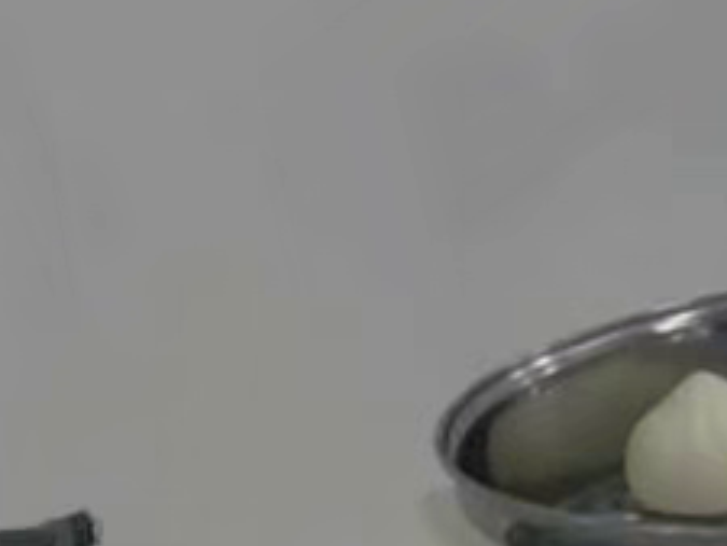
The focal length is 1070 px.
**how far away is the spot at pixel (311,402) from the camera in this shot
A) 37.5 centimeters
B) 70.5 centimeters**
B

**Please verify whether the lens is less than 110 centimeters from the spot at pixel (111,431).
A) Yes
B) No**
A

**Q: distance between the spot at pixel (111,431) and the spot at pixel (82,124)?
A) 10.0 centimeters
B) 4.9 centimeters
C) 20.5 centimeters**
C

